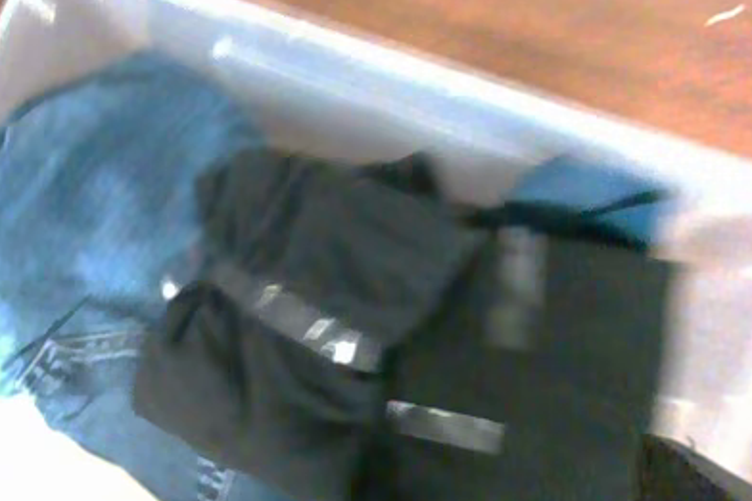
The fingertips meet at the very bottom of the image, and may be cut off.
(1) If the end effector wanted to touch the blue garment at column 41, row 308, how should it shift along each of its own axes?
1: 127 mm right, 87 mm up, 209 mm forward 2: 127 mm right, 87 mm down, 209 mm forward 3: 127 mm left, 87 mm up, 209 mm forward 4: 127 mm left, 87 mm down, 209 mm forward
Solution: 4
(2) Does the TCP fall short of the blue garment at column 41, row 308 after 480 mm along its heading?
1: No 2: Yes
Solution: 1
